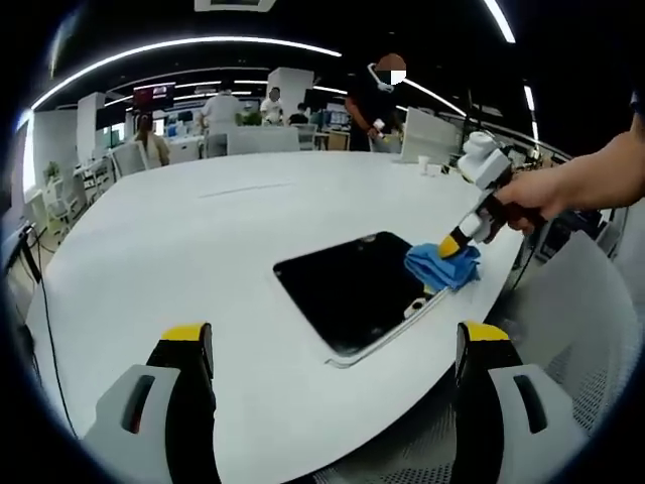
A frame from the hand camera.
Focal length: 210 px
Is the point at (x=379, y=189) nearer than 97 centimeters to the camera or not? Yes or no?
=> Yes
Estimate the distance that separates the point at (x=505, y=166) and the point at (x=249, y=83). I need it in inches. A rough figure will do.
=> Roughly 242 inches
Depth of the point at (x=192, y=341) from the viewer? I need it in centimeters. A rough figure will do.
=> Roughly 7 centimeters
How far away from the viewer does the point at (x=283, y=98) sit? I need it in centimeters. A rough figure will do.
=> Roughly 432 centimeters
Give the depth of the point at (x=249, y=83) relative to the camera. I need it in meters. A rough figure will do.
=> Roughly 4.20 meters
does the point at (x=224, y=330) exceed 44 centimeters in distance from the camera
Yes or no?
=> No
